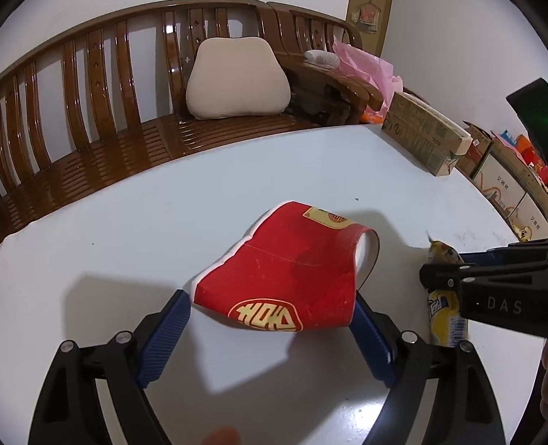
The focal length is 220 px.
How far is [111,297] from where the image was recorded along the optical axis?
4.29 inches

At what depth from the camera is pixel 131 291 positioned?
0.115m

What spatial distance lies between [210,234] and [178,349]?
81 mm

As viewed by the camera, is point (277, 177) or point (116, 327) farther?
point (277, 177)

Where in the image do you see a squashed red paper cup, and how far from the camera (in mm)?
(290, 271), 115 mm

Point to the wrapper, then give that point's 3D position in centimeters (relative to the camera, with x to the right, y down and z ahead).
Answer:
(446, 315), at (11.2, 5.8, 10.2)

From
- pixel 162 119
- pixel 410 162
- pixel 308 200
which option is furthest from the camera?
pixel 162 119

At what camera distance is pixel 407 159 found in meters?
0.269

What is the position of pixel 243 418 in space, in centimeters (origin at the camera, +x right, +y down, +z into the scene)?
(-1.4, 9.7, 7.8)

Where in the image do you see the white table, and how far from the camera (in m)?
(268, 162), 0.217 m

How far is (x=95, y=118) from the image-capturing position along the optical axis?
60.1cm

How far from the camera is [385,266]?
0.149 meters

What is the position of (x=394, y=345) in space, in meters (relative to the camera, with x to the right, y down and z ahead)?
(0.045, 0.045, 0.065)

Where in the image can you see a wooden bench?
[87, 152]

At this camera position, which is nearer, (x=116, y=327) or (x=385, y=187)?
(x=116, y=327)

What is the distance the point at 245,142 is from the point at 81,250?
201 millimetres

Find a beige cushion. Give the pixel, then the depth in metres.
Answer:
(238, 85), 0.729 metres

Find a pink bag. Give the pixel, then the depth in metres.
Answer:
(366, 68), 0.765 metres

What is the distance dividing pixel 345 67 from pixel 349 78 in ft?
0.822

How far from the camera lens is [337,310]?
0.286 feet

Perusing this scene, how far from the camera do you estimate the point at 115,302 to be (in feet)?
0.353

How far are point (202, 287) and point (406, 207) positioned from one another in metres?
0.199

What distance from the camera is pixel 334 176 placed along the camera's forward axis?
214 millimetres
